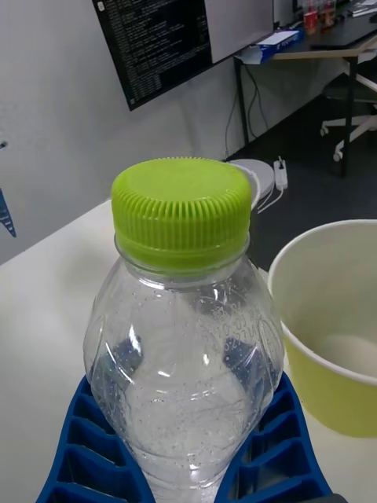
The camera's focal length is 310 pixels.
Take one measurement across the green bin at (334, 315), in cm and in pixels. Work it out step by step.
Actual size ≈ 27.3 cm
Edges: (322, 225), (322, 424)
Size in the image = 424 - 225 = 199 px
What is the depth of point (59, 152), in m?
1.674
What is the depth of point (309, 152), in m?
2.328
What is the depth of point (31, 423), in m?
0.541
